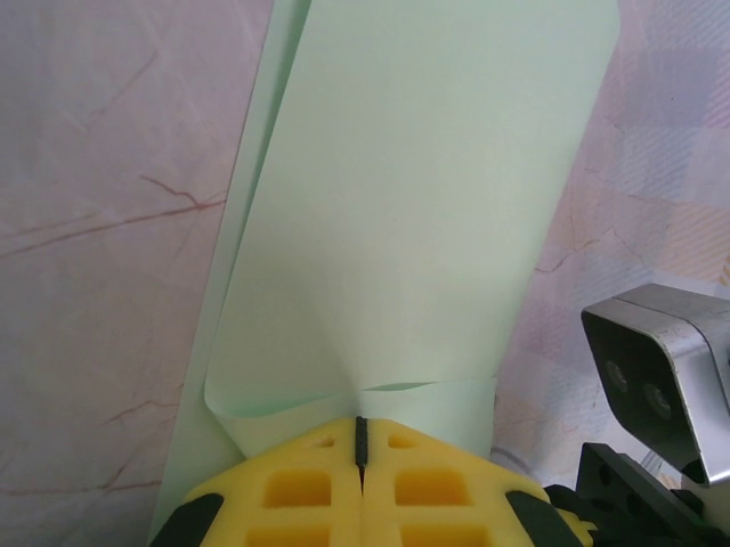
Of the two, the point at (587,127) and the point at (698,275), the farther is the point at (698,275).
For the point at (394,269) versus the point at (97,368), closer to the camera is the point at (97,368).
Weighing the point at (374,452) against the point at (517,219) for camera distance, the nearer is the point at (374,452).
